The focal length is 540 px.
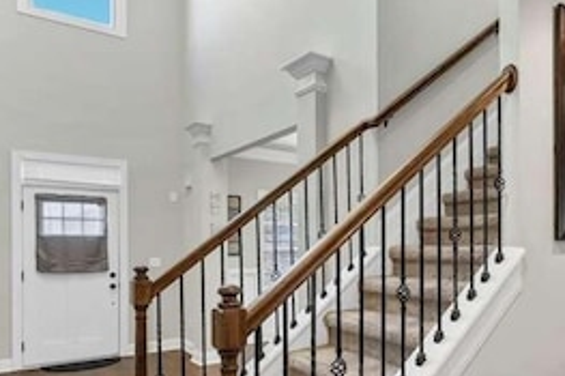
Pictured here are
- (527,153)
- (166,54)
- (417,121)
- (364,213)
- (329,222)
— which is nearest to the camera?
(364,213)

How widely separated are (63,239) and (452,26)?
4.97 m

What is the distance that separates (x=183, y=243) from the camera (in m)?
7.12

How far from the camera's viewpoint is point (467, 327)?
6.33 feet

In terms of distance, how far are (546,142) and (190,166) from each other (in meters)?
5.41

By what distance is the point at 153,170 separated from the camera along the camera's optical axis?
7.23 metres

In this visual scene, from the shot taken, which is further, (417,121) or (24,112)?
(24,112)

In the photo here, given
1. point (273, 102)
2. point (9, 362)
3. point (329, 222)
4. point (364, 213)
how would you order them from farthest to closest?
point (9, 362) → point (273, 102) → point (329, 222) → point (364, 213)

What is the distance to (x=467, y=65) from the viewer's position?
131 inches

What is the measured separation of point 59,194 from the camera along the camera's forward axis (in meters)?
6.80

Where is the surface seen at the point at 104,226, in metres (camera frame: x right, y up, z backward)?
(-1.88, -0.49, -6.91)

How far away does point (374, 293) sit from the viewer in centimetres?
300

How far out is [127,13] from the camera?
7.46 meters

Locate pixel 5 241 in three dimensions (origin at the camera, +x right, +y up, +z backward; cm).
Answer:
(-269, -61, -652)

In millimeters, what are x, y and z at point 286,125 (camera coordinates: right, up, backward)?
(111, 550, -5128)

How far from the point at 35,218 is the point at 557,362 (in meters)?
5.83

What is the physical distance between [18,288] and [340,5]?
4.50 metres

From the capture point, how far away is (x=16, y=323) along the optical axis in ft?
21.0

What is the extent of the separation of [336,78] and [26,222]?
3982 millimetres

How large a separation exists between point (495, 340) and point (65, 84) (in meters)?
6.10

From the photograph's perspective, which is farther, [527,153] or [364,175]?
[364,175]

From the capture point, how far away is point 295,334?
3.09 metres
